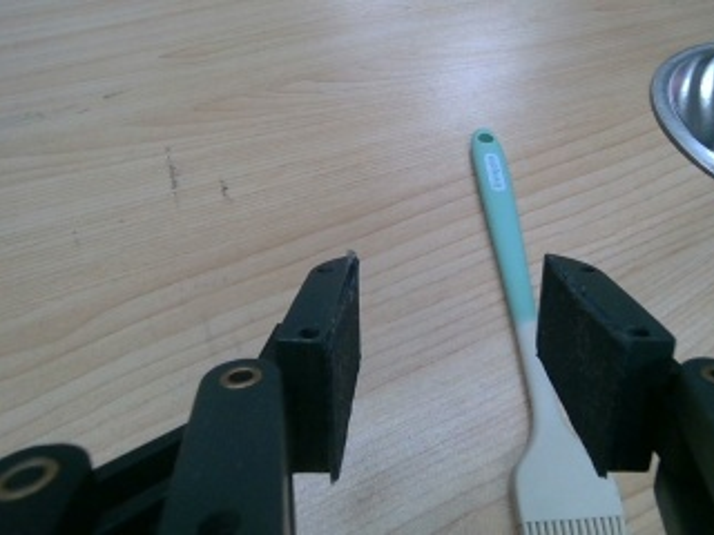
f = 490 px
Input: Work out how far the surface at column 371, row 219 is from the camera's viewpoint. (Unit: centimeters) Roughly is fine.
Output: about 21 centimeters
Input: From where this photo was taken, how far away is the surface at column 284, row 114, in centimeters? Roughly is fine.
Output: about 25 centimeters
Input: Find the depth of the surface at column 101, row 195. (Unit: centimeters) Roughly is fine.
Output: about 23 centimeters
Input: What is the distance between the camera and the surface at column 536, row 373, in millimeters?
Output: about 163 millimeters
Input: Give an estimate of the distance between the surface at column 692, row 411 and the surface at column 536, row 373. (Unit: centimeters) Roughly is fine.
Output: about 11 centimeters
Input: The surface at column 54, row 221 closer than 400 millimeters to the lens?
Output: yes
